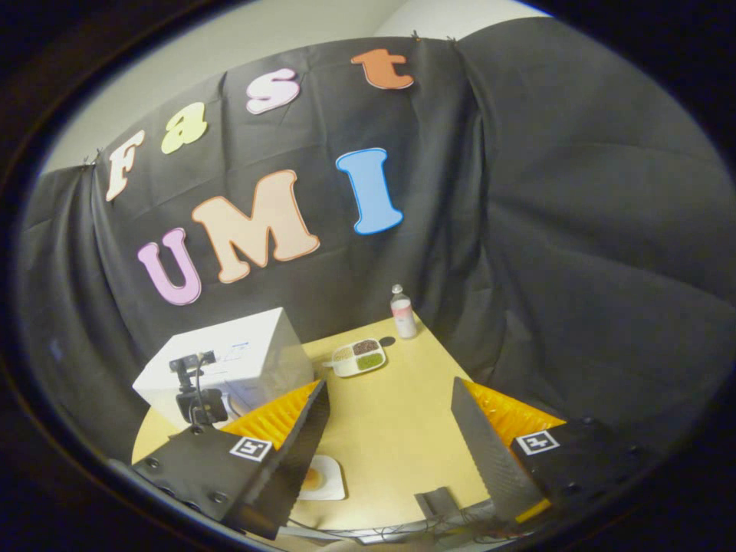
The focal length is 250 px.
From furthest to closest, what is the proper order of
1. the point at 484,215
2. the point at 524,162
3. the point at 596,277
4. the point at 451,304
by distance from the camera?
the point at 451,304
the point at 484,215
the point at 524,162
the point at 596,277

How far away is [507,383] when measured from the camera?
94.3cm

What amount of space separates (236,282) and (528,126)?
113.2 cm

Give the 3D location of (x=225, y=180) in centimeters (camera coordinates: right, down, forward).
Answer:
(-48.5, -36.3, 66.3)

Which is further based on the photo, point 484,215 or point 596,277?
point 484,215

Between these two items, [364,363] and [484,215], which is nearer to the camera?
[364,363]

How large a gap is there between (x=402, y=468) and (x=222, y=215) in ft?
3.024

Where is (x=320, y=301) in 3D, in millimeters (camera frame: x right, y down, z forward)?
(-169, 103, 858)

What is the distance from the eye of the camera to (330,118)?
0.659m

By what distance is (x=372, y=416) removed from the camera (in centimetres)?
48.5

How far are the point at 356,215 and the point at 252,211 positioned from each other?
0.350 metres

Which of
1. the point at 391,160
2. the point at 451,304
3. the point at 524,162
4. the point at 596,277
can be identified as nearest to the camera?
the point at 596,277

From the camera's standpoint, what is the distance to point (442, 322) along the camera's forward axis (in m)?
0.996

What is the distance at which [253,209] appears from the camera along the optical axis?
2.344ft

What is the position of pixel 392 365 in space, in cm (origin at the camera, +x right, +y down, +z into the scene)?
(6.9, 29.2, 66.0)

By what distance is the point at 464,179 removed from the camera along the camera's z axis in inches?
31.76

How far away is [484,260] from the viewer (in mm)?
923

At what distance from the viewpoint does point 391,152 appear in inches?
29.05

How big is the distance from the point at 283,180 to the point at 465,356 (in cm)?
114.2

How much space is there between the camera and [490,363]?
3.394ft

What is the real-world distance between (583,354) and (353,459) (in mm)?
745

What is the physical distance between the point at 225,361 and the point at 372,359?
427 mm
